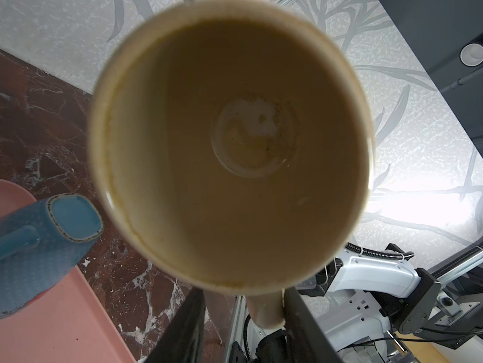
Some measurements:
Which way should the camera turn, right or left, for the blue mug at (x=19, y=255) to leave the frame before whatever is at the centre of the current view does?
right

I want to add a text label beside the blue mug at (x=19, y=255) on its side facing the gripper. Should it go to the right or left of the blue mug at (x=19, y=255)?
right

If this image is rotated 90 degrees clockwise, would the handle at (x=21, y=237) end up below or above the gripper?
above

